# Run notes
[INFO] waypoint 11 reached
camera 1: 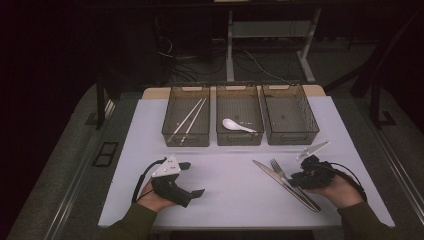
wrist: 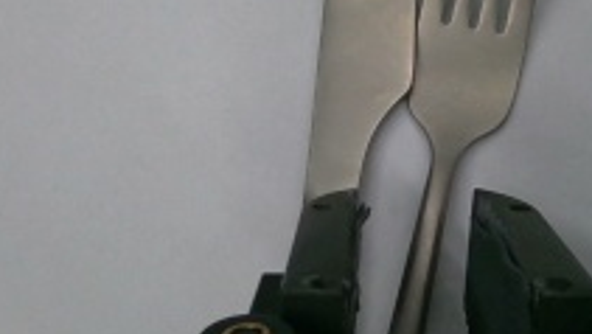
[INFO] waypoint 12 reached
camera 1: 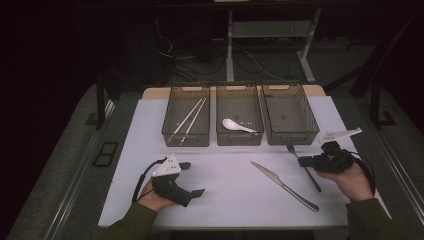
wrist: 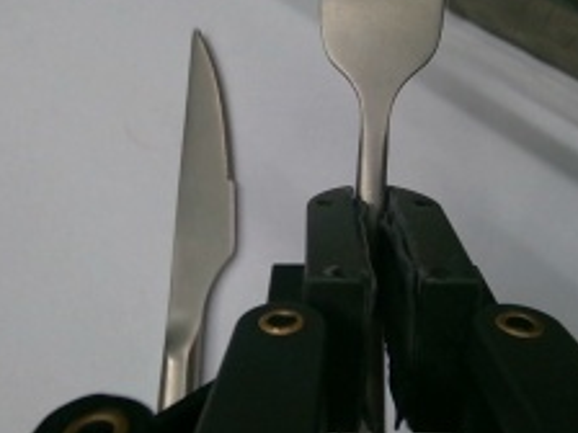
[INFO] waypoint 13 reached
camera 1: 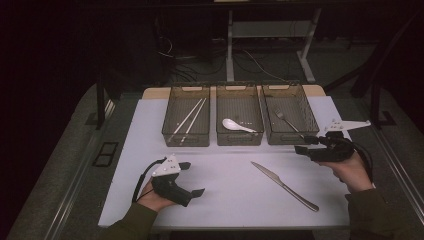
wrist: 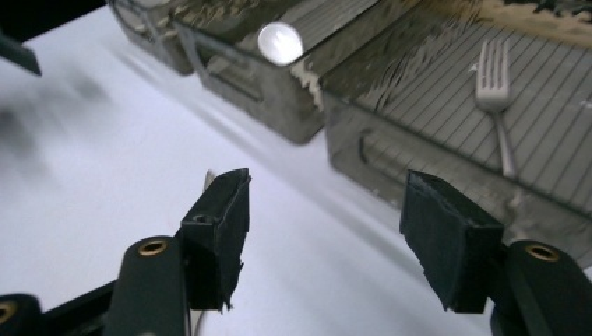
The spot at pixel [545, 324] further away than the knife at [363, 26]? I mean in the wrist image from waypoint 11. No
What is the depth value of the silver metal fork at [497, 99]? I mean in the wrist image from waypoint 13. The photo places the silver metal fork at [497, 99] at a depth of 24.1 cm.
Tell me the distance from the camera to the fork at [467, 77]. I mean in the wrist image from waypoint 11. The photo places the fork at [467, 77] at a depth of 12.6 cm.
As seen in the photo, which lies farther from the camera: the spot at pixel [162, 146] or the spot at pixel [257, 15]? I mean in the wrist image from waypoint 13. Between the spot at pixel [257, 15] and the spot at pixel [162, 146], the one that lies farther from the camera is the spot at pixel [257, 15].
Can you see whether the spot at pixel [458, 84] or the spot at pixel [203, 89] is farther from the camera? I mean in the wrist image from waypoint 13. Given the spot at pixel [458, 84] and the spot at pixel [203, 89], the farther one from the lens is the spot at pixel [203, 89].
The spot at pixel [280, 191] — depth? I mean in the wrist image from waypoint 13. The depth at the spot at pixel [280, 191] is 22.4 cm.
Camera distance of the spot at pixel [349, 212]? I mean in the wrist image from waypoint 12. Along the camera's viewing axis, the spot at pixel [349, 212] is 9.4 cm out.
